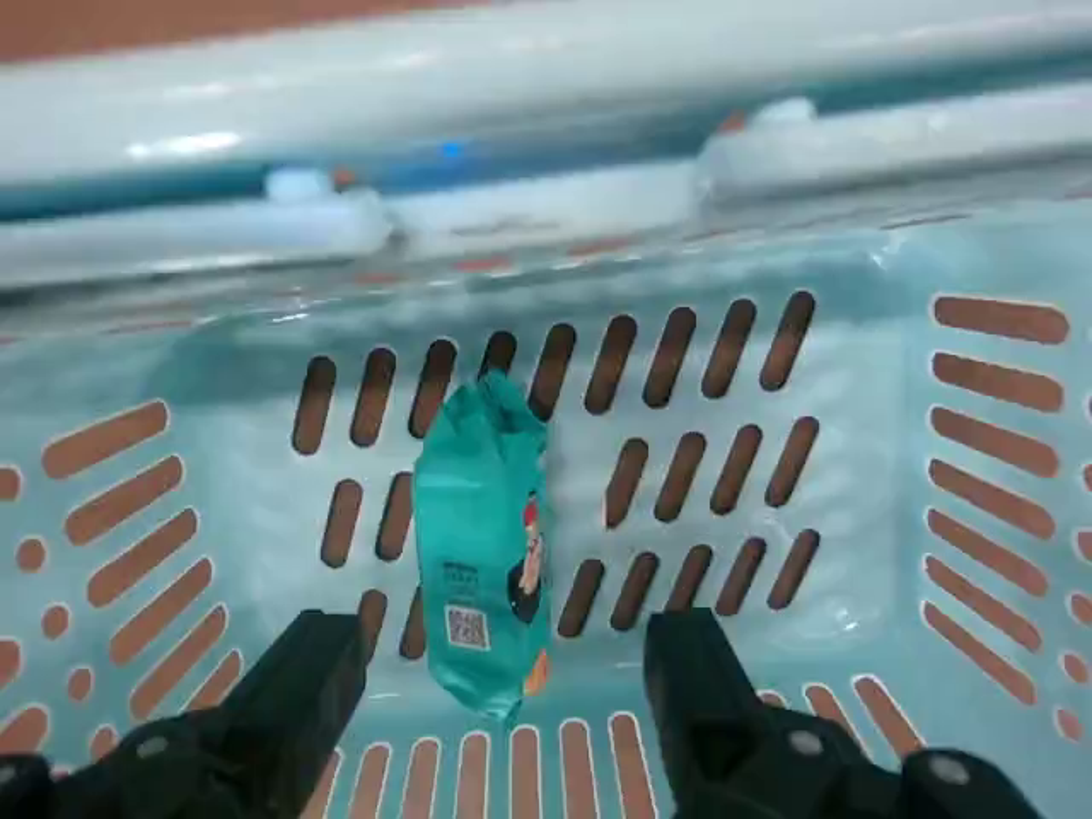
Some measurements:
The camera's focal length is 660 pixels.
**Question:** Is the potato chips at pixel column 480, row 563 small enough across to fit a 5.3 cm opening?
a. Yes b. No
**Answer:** a. Yes

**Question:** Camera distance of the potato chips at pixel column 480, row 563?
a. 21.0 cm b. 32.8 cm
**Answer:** a. 21.0 cm

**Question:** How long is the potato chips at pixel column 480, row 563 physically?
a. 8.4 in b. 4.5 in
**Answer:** b. 4.5 in

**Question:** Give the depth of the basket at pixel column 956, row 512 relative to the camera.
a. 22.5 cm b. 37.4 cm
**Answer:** a. 22.5 cm

